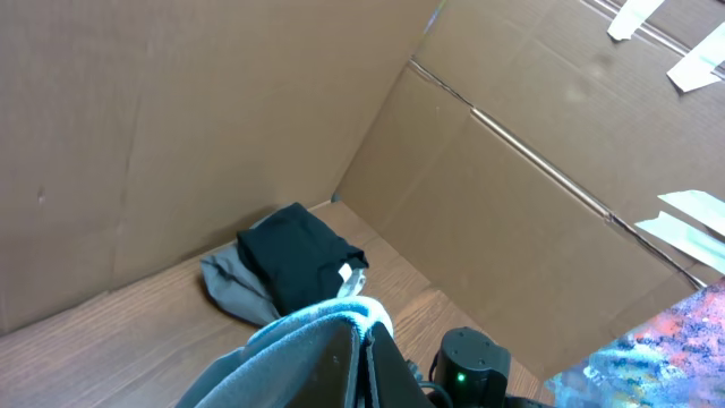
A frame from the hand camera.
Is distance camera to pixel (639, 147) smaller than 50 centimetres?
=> no
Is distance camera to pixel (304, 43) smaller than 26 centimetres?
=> no
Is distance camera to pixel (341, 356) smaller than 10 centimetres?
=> yes
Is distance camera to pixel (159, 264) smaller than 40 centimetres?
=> no
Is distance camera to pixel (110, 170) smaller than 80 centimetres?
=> yes
